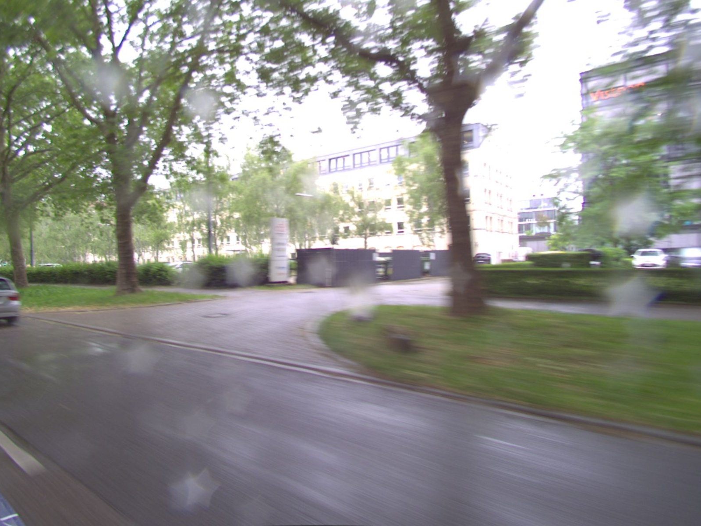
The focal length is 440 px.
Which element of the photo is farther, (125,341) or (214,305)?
(125,341)

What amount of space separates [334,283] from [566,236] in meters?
28.5

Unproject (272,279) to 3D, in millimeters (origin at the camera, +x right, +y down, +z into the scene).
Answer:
(-4033, 816, 22175)

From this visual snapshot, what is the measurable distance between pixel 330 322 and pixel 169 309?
697 centimetres

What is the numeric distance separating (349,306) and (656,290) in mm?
7731

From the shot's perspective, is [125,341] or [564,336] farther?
[125,341]

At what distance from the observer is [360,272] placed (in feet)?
75.4

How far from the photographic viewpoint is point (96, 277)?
1217 inches

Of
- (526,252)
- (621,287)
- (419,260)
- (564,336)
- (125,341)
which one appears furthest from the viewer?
(526,252)

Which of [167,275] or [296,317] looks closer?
[296,317]

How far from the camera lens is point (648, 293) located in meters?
11.7

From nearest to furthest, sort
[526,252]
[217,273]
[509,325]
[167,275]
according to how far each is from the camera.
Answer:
[509,325]
[217,273]
[167,275]
[526,252]

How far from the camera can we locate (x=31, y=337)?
883 cm

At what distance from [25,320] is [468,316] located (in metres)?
11.3

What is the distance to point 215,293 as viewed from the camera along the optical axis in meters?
17.2

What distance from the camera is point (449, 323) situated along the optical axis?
836cm

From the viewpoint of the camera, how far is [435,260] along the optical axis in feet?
101

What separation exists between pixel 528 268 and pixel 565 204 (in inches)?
1165

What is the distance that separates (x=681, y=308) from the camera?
31.4 feet

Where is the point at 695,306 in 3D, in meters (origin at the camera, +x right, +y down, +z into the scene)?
(7.26, 0.90, 9.79)

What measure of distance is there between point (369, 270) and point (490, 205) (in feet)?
148

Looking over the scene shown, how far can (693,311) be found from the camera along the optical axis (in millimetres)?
8163

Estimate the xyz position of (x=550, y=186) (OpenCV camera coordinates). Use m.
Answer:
(16.81, -6.24, 38.24)
